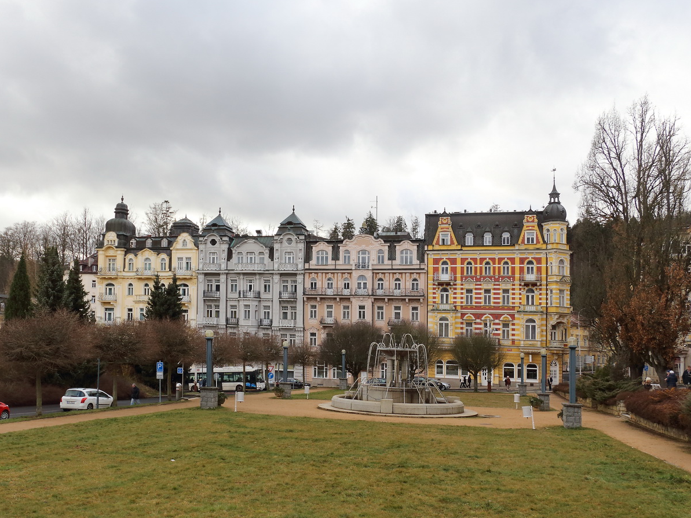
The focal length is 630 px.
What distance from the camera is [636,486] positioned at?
14.2 meters

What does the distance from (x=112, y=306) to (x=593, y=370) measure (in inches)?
2067

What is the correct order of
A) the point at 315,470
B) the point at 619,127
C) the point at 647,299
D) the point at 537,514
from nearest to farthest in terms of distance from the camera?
the point at 537,514 < the point at 315,470 < the point at 647,299 < the point at 619,127

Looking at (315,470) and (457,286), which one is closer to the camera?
(315,470)

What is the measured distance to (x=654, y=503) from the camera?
1282cm

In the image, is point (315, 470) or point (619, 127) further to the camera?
point (619, 127)

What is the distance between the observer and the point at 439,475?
1486 centimetres

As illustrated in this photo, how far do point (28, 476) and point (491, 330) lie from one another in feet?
169

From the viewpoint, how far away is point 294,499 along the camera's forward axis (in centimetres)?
1252

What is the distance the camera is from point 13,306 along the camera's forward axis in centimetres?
4498

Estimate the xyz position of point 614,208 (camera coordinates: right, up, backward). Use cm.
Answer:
(1703, 323, -3977)

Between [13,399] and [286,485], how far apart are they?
3062 cm

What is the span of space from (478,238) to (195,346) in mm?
33354

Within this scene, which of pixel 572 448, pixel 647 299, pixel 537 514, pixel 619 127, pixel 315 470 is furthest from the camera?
pixel 619 127

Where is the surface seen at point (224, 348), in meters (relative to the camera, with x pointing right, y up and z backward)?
(-9.05, -6.67, -46.98)

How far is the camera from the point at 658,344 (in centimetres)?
3337

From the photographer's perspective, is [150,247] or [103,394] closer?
[103,394]

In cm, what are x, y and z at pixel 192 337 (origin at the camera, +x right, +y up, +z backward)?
(-988, -508, -4044)

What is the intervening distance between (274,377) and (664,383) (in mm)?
38311

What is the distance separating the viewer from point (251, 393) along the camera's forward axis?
44.0 meters

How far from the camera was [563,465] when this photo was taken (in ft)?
54.1

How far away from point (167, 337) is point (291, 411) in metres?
12.4

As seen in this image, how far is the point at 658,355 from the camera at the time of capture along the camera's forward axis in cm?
3399
